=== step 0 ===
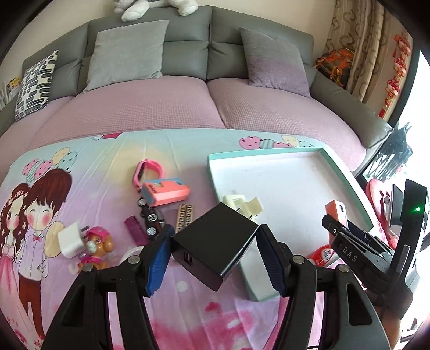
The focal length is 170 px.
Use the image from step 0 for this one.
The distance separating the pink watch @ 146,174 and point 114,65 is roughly 0.67 m.
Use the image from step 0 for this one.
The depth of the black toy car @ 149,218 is 0.19 m.
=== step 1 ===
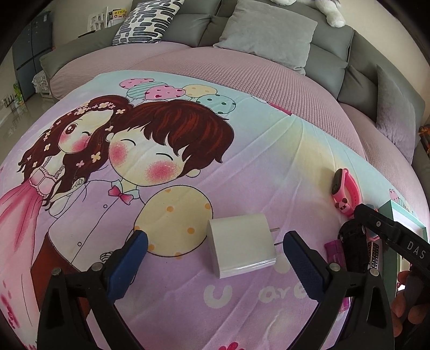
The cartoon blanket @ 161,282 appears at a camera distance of 0.10 m.
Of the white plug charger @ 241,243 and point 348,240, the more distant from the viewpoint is point 348,240.
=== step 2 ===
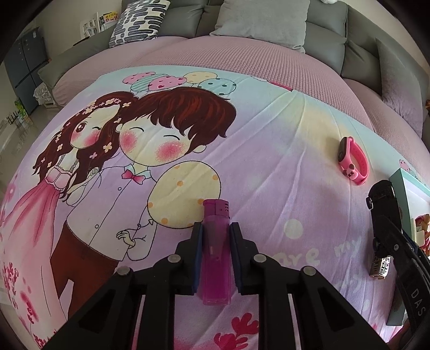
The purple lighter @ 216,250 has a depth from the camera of 0.10 m.
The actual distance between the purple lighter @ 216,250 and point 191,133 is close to 0.12 m.
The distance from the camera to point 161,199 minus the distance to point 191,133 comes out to -0.03 m.
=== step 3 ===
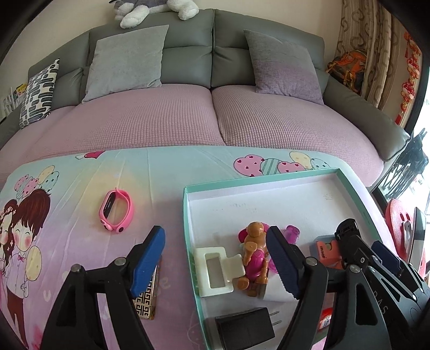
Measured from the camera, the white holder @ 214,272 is 0.15 m away.
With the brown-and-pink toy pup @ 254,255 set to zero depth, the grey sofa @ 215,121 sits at 0.32 m.
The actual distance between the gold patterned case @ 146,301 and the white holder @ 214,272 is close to 0.08 m.
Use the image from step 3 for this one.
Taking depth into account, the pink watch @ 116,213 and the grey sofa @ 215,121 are 0.38 m apart.
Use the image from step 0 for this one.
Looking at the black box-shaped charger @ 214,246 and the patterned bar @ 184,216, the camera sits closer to the black box-shaped charger.
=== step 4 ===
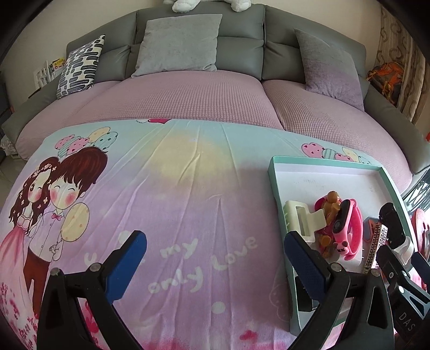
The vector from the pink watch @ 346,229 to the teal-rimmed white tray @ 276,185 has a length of 0.10 m.
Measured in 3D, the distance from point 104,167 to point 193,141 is 0.16 m.
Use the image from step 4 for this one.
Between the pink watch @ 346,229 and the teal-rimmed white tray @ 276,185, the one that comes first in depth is the pink watch.
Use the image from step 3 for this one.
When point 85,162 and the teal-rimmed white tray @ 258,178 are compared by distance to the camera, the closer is the teal-rimmed white tray @ 258,178.
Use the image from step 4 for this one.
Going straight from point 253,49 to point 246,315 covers 0.99 m.
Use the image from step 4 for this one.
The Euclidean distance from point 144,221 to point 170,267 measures 0.06 m.
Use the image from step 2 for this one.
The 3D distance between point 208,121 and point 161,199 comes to 0.10 m.
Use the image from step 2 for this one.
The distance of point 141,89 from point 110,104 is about 0.06 m.
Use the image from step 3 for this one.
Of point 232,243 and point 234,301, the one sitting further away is point 232,243.
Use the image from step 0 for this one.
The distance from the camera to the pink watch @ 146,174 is 0.27 m.
